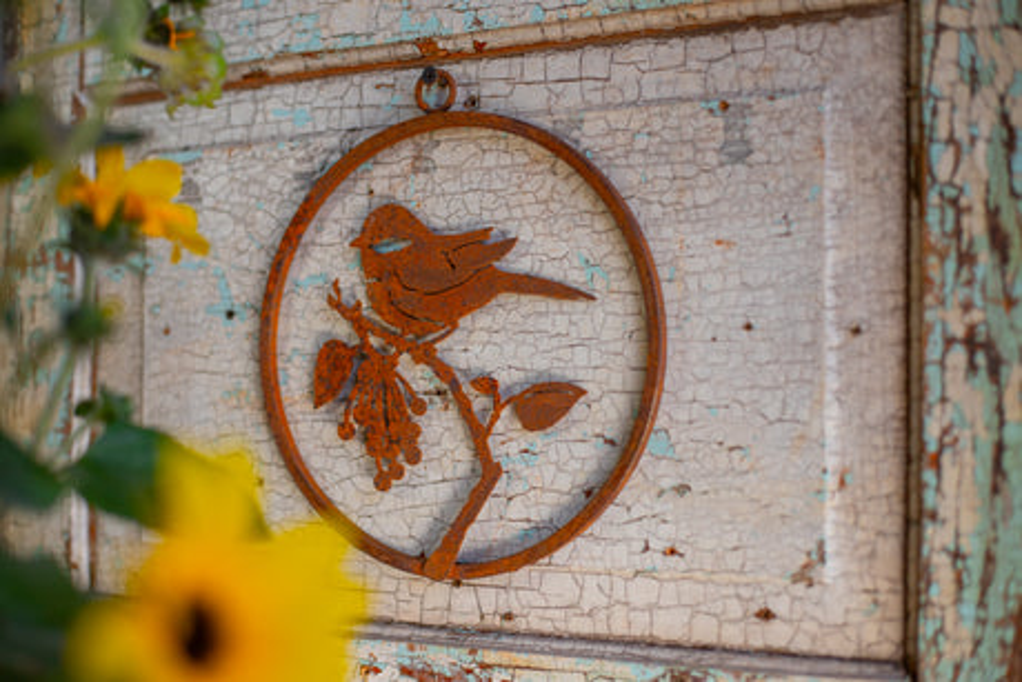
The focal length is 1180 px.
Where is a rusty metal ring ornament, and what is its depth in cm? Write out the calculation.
Position in the image: (652, 347)
Edge pixels: (447, 76), (474, 574)
Apparent size = √((474 − 447)² + (574 − 76)²) = 499 px
Physical size ≈ 28.4 cm
Depth = focal length × physical size / apparent size = 1180 × 28.4 / 499 = 67.2 cm
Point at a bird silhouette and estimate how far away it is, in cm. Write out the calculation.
Position in the image: (438, 272)
Edge pixels: (352, 245), (592, 298)
Apparent size = √((592 − 352)² + (298 − 245)²) = 246 px
Physical size ≈ 14.7 cm
Depth = focal length × physical size / apparent size = 1180 × 14.7 / 246 = 70.5 cm
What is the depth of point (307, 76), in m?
0.749
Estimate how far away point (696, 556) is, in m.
0.662
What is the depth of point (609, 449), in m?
0.675
